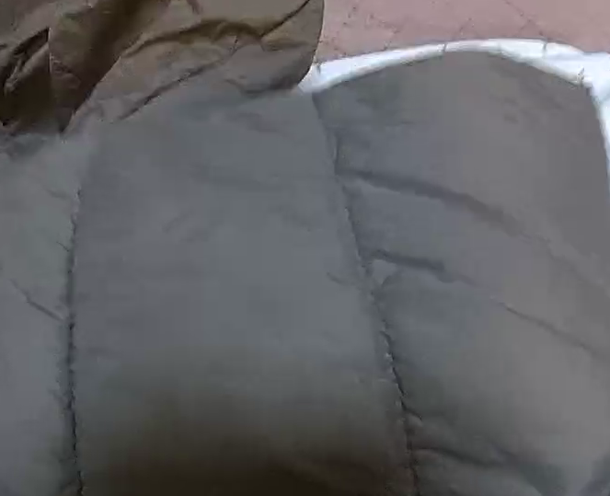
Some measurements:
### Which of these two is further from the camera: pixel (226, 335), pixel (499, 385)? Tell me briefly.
Pixel (226, 335), I'd say.

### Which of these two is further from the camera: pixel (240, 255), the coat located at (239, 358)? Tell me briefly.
Pixel (240, 255), I'd say.

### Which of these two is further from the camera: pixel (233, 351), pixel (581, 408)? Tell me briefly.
Pixel (233, 351), I'd say.

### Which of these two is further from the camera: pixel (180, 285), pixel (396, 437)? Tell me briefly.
Pixel (180, 285), I'd say.

